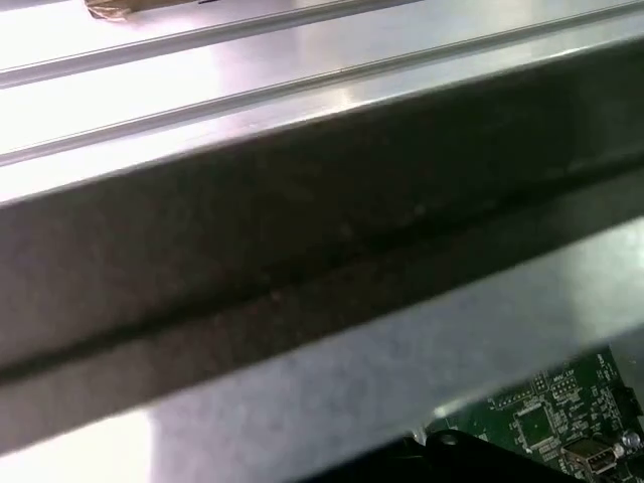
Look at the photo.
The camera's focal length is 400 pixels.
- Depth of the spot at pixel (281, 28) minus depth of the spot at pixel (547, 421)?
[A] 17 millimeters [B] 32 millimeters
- B
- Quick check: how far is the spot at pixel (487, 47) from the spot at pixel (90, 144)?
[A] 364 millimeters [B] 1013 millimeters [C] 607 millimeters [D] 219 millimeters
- D
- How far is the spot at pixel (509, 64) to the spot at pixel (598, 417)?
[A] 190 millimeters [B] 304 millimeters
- A
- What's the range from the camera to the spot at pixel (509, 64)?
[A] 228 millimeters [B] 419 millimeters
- A
